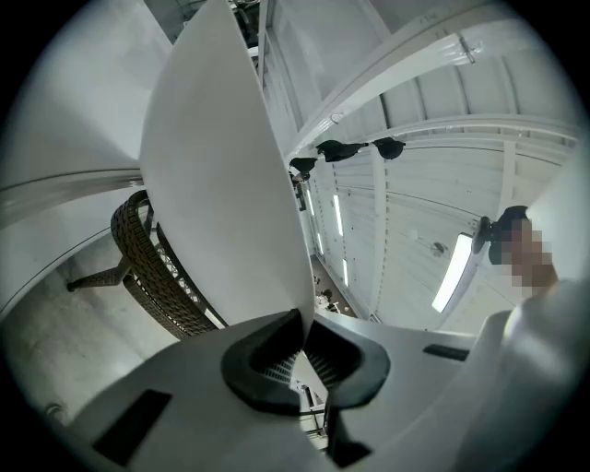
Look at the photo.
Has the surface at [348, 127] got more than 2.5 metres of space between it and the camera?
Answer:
no
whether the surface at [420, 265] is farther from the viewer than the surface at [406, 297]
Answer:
no
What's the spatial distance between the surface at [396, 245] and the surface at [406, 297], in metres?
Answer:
It comes to 1.07 metres.
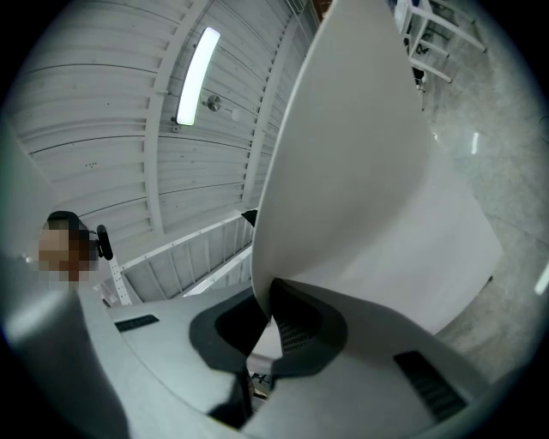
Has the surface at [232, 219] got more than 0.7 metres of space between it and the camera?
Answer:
yes
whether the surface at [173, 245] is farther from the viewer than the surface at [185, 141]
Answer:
no
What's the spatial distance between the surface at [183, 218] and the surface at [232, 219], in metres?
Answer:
It comes to 1.22 metres.
